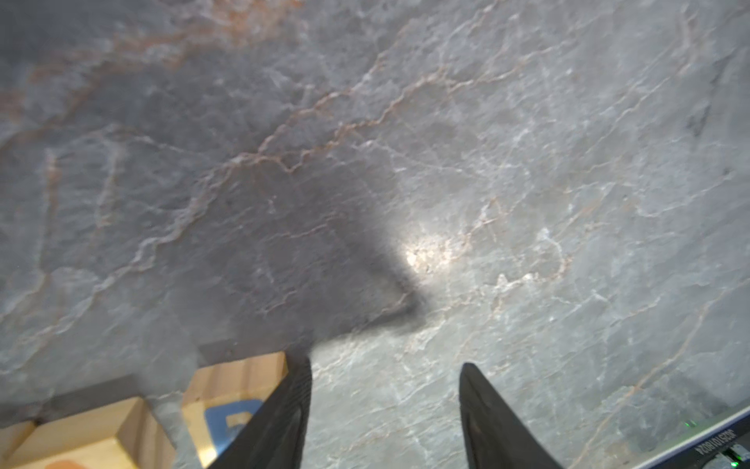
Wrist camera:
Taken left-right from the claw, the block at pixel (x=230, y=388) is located 1.8 inches to the left.
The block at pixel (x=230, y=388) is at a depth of 3.3 inches.
